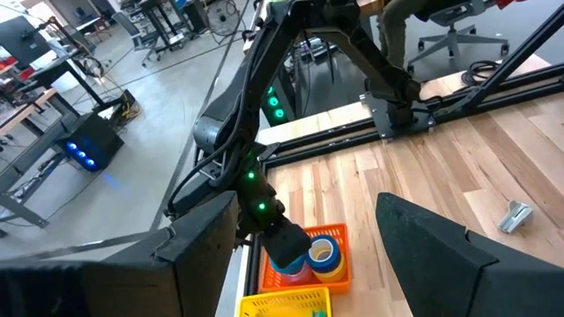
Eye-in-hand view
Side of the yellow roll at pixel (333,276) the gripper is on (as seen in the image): left
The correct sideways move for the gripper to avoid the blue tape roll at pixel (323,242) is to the left.
